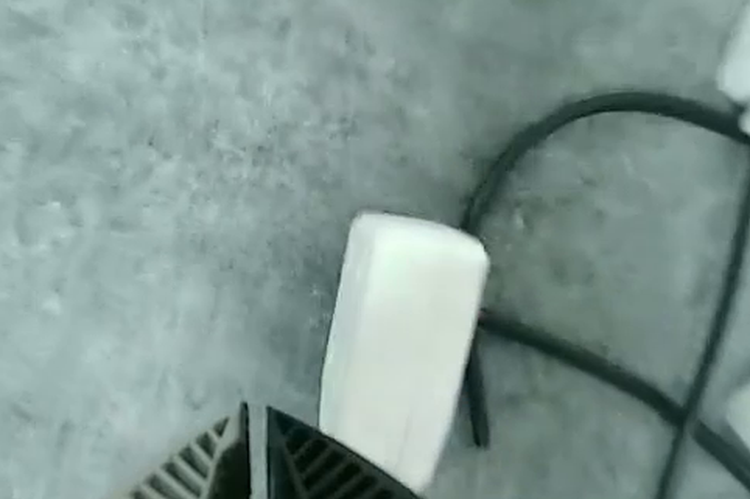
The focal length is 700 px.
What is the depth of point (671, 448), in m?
0.168
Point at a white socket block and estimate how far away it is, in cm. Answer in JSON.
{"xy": [413, 283], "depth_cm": 13.5}
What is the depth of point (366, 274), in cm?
13.5
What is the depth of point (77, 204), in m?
0.148
